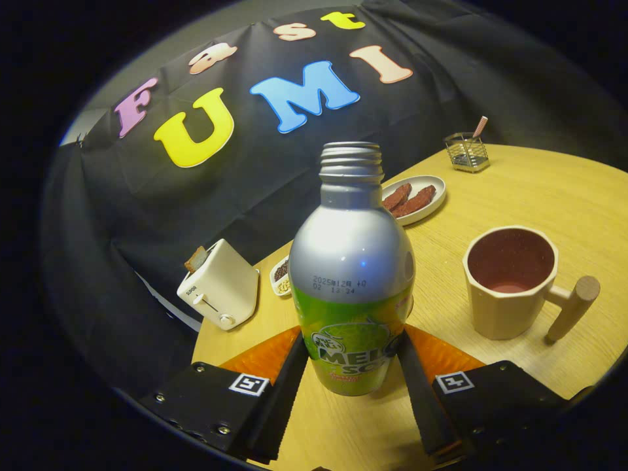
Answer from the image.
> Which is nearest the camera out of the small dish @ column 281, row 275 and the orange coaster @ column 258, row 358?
The orange coaster
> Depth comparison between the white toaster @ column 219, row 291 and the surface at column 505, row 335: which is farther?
The white toaster @ column 219, row 291
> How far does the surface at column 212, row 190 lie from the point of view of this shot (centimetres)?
64.3 centimetres
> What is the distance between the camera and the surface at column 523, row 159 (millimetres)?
327 millimetres
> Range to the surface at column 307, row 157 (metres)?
0.669 metres
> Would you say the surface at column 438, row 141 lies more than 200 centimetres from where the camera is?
Nope
